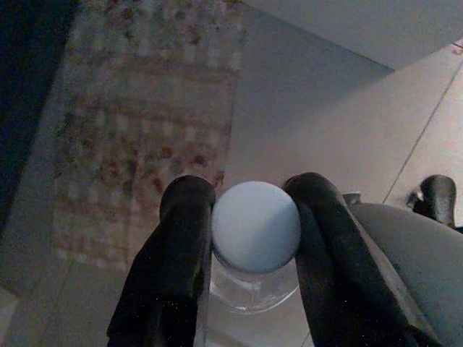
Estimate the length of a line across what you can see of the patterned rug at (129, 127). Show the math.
True size ~ 39.2 cm
Opposite edges: (62, 117), (228, 143)
Size in the image = sqrt((228 - 62)**2 + (143 - 117)**2) = 168 px
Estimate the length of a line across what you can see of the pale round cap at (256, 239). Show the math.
True size ~ 2.5 cm
Opposite edges: (256, 181), (256, 272)
Size in the image = 272 - 181 = 91 px
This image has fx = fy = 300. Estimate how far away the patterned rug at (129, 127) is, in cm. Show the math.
Depth = focal length * true size / size in the image = 300 * 39.2 / 168 = 70.0 cm
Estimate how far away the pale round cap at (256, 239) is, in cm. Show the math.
Depth = focal length * true size / size in the image = 300 * 2.5 / 91 = 8.2 cm
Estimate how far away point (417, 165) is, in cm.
61.2
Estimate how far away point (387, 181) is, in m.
0.62
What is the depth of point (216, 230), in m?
0.08
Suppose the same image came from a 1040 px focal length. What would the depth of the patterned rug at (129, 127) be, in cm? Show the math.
Depth = focal length * true size / size in the image = 1040 * 39.2 / 168 = 242.7 cm
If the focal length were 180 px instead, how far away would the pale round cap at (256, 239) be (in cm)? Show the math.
Depth = focal length * true size / size in the image = 180 * 2.5 / 91 = 4.9 cm
